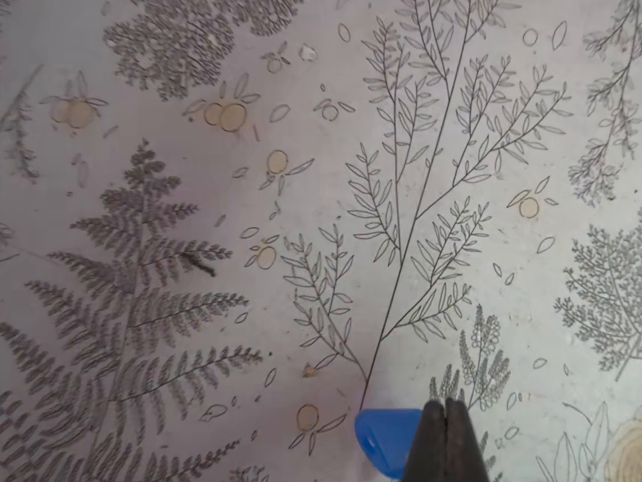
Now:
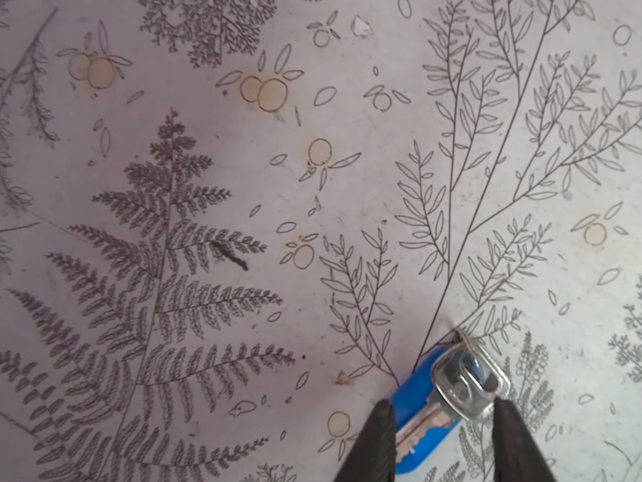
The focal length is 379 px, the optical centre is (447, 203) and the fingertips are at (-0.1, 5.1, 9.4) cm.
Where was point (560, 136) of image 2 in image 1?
[488, 125]
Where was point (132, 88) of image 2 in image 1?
[108, 125]
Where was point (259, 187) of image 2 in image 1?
[223, 199]
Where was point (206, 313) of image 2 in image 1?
[176, 322]
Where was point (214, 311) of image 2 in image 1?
[184, 319]
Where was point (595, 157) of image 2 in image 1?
[521, 140]
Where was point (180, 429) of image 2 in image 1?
[152, 442]
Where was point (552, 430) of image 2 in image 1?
[512, 398]
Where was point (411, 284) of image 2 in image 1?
[367, 272]
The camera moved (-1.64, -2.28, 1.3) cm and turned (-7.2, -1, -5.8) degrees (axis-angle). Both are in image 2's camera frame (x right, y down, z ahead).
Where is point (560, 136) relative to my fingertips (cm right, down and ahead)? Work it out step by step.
Match in image 1: (488, 125)
Lens distortion: small
Corrected for the turn = (488, 125) rotated by (7.2, 1, 5.8) degrees = (507, 79)
Parallax in y = 79 − 136 = -57 px
Pixels from centre = 79 − 203 = -124 px
Depth = (focal length × move down − pixels from centre × move ahead) / parallax = (379 × (-2.28) − (-124) × 1.3) / (-57) = (-864.12 − (-161.2)) / (-57) = -702.92 / (-57) = 12.3 cm
Right of the camera ≈ 3.7 cm
Down from the camera ≈ -2.0 cm
Offset = (right, down, depth) − fingertips = (3.7, -2.0, 12.3) − (-0.1, 5.1, 9.4) = (3.8, -7.1, 2.9) cm
Between the fingers? no
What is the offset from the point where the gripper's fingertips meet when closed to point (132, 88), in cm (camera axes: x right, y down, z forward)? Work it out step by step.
Match in image 1: (108, 125)
Lens distortion: small
Corrected for the turn = (108, 125) rotated by (7.2, 1, 5.8) degrees = (119, 40)
Parallax in y = 40 − 88 = -48 px
Pixels from centre = 40 − 203 = -163 px
Depth = (focal length × move down − pixels from centre × move ahead) / parallax = (379 × (-2.28) − (-163) × 1.3) / (-48) = (-864.12 − (-211.9)) / (-48) = -652.22 / (-48) = 13.6 cm
Right of the camera ≈ -11.3 cm
Down from the camera ≈ -3.9 cm
Offset = (right, down, depth) − fingertips = (-11.3, -3.9, 13.6) − (-0.1, 5.1, 9.4) = (-11.2, -9.0, 4.2) cm
Between the fingers? no
